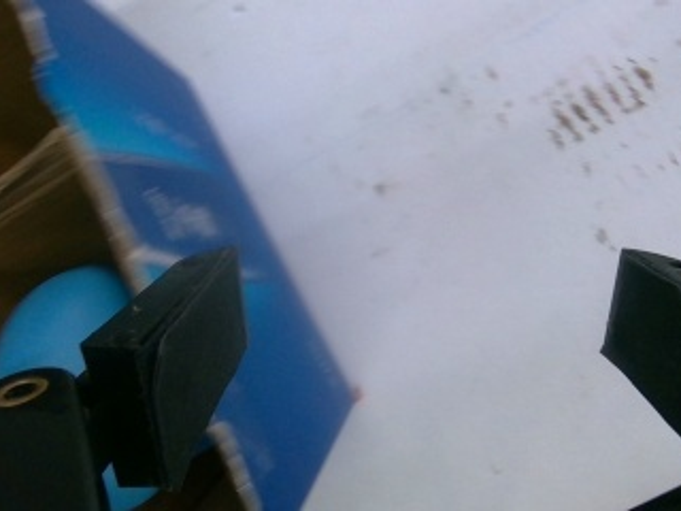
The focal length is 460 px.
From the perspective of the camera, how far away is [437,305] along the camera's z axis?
0.968 ft

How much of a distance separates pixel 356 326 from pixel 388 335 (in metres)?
0.022

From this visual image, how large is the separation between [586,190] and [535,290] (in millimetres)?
71

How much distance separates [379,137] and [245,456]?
0.211 m

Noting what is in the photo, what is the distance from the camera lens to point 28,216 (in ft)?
0.623

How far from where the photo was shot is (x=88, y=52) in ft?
0.640

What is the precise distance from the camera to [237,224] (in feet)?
0.857

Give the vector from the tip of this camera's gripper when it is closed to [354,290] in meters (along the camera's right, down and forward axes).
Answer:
(-0.010, 0.015, 0.192)

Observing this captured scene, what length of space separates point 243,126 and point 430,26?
0.139 m

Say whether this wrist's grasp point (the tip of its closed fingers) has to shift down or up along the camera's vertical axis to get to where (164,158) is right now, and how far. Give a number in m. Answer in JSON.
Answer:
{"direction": "up", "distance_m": 0.050}

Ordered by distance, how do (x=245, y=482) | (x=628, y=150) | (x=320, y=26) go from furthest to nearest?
(x=320, y=26), (x=628, y=150), (x=245, y=482)

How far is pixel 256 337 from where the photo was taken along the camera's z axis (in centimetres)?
21.2

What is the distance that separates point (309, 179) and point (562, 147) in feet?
0.538

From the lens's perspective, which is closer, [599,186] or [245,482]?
[245,482]

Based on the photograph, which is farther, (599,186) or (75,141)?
(599,186)

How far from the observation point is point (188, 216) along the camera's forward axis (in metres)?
0.205

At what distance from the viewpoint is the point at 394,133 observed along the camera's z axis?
0.299 meters

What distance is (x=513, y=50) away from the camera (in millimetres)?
286

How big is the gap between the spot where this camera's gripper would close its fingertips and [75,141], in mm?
120

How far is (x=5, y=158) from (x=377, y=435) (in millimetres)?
274

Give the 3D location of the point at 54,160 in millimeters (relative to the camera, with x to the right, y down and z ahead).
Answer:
(-97, -32, 165)

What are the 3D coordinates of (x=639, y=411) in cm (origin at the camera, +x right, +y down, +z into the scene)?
(18.9, 9.9, 27.5)

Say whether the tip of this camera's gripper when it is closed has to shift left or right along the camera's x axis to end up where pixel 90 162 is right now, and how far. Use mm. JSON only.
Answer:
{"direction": "left", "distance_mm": 98}

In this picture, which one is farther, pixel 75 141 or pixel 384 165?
pixel 384 165

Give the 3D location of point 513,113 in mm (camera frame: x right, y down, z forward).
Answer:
(111, -91, 286)

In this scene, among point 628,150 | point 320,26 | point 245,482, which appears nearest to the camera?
point 245,482

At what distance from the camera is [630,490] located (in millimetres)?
277
